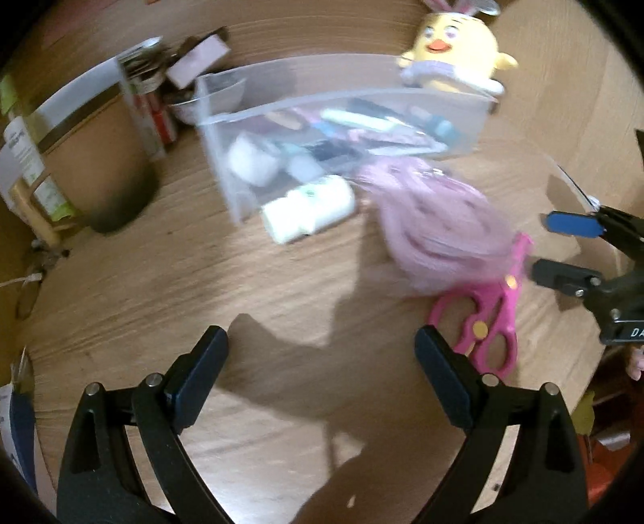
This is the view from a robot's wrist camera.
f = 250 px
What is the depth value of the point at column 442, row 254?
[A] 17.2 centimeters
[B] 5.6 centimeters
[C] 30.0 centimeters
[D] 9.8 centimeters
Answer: D
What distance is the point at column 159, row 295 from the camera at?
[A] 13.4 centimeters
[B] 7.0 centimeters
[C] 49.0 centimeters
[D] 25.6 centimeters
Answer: A
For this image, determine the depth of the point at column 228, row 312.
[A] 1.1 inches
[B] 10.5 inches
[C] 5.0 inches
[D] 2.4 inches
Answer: C
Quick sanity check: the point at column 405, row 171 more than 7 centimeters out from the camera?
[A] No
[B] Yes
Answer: B
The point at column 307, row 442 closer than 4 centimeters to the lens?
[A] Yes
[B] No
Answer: B
